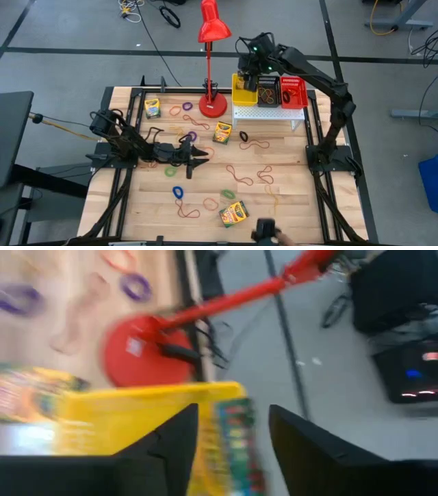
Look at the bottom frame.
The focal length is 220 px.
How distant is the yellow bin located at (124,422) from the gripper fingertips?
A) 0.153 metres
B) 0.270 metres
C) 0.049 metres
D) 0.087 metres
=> A) 0.153 metres
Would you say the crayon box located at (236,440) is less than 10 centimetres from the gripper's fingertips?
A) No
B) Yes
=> B) Yes
